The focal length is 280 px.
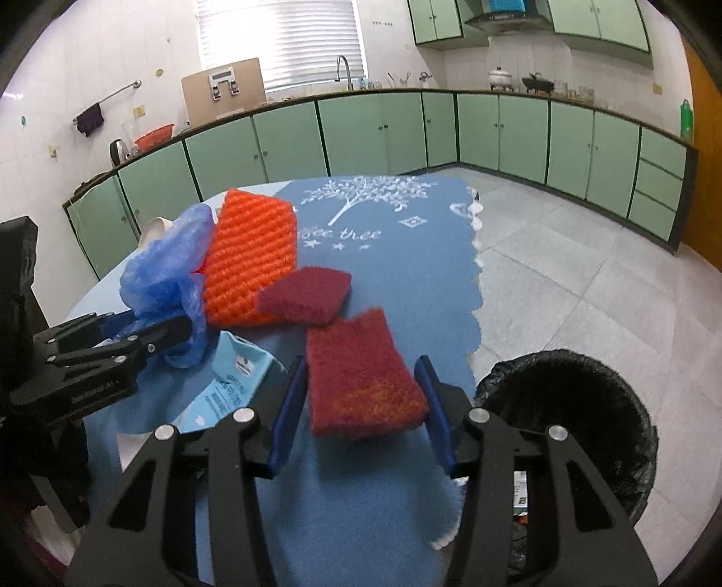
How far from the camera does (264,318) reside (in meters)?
0.180

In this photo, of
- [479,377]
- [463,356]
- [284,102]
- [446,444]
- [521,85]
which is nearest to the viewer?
[446,444]

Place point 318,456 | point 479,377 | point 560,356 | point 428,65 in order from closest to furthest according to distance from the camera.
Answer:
point 318,456, point 560,356, point 479,377, point 428,65

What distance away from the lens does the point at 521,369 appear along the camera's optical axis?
342 mm

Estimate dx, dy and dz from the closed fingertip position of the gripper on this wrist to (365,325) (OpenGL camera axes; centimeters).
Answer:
(0.1, 2.0, -1.9)

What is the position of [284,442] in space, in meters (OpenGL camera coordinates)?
(-0.023, -0.044, -0.072)

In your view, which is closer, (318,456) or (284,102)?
(318,456)

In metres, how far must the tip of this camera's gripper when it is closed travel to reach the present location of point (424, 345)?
0.052

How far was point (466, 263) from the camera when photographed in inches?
8.70

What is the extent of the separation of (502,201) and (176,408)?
6.222 feet

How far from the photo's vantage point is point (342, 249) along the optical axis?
0.871ft

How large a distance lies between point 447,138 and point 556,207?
1198mm

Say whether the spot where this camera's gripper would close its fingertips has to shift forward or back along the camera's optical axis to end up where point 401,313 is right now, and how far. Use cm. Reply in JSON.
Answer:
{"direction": "forward", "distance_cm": 5.8}

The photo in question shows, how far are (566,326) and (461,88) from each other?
282.0cm

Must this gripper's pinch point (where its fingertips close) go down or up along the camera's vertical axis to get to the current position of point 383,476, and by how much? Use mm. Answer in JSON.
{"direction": "down", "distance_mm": 48}

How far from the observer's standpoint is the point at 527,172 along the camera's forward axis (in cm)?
176.1

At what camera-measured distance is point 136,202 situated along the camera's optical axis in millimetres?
1095

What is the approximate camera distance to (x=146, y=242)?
0.216m

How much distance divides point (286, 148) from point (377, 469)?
180.2cm

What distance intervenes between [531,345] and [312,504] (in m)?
0.815

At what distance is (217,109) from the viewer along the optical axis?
1.302 meters

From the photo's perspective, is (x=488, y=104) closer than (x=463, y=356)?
No

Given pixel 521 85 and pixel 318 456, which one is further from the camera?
pixel 521 85

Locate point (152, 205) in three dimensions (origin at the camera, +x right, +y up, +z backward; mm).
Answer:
(-1195, 510, -1175)

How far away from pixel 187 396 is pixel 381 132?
2080mm

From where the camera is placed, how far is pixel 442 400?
86 millimetres

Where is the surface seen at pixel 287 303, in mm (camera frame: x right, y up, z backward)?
(-41, -5, -148)
